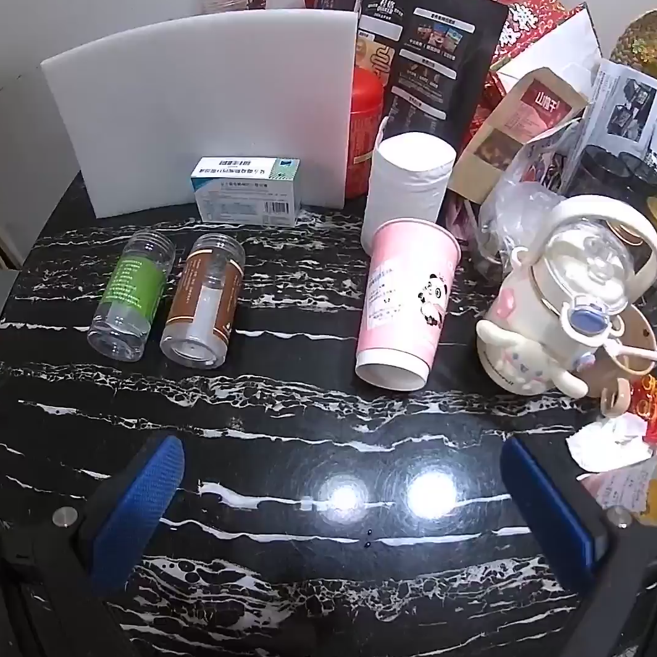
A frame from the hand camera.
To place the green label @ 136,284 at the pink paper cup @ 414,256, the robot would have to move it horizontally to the right in the image.
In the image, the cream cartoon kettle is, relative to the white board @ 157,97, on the right.
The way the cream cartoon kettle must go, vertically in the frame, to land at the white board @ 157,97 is up.
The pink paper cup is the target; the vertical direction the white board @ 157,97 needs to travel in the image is down.
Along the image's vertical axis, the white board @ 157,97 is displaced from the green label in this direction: up.
